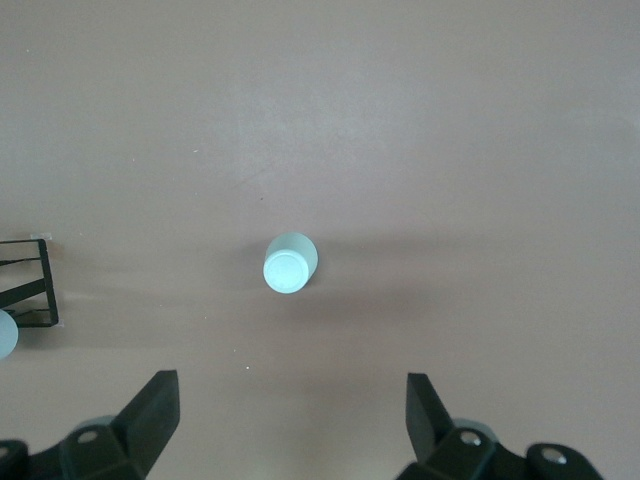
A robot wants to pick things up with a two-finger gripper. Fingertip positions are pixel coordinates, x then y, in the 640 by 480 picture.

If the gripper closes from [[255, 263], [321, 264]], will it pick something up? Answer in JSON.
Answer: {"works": true}

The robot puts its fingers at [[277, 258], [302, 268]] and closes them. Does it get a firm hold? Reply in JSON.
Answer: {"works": false, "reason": "too_narrow"}

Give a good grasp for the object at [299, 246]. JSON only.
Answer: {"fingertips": [[261, 252], [318, 274]]}

